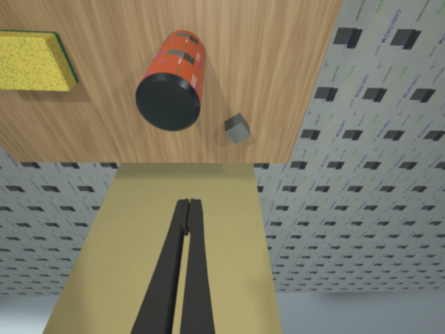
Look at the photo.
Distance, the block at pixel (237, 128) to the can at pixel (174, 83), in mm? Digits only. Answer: 167
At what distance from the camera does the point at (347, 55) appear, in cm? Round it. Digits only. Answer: 112
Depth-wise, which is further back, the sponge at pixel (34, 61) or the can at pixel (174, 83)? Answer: sponge
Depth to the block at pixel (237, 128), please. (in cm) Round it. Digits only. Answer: 32
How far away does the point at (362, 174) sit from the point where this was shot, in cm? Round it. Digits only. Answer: 177
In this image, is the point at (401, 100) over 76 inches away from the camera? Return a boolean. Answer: false
